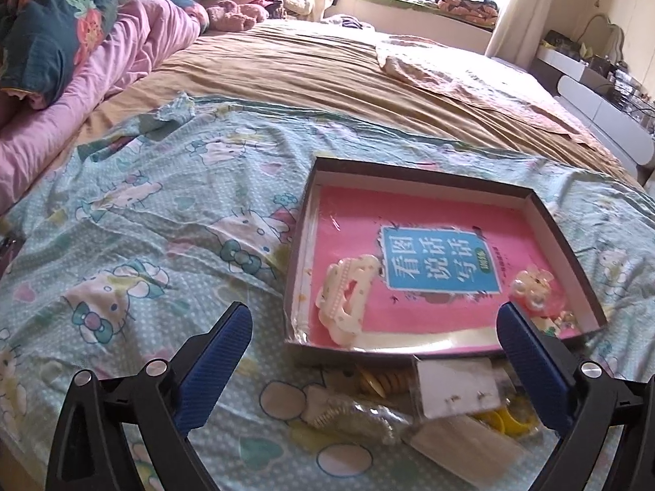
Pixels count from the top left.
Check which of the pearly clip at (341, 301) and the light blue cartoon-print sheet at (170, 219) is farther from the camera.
light blue cartoon-print sheet
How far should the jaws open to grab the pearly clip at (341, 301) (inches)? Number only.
1.4
